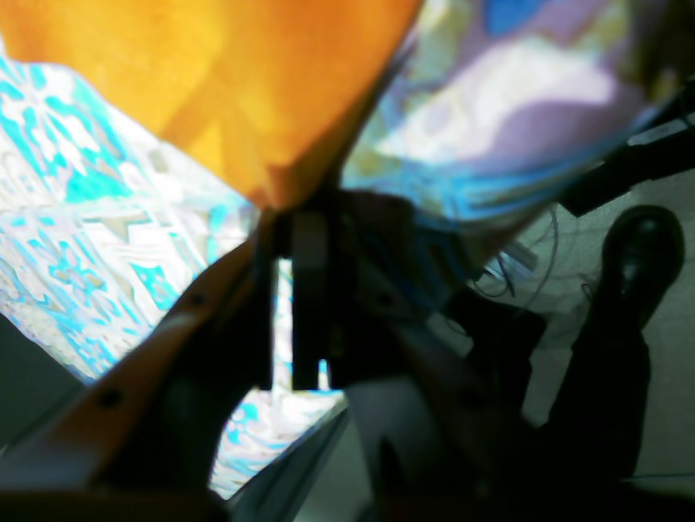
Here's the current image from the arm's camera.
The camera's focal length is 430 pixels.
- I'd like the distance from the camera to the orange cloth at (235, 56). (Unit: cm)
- Somewhere near 8.8 centimetres.
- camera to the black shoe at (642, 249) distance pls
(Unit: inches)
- 28.4 inches, roughly.
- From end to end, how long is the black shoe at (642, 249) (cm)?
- About 19.2 centimetres, I think.
